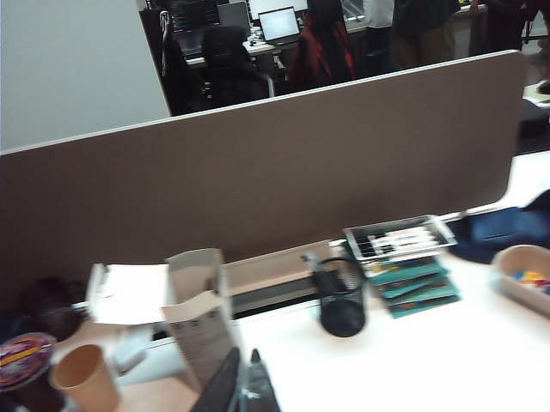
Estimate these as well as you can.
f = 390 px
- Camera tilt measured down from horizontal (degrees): 30
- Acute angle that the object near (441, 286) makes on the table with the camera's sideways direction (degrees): 8
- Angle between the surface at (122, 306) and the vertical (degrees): 68
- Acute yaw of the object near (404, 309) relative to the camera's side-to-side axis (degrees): 4
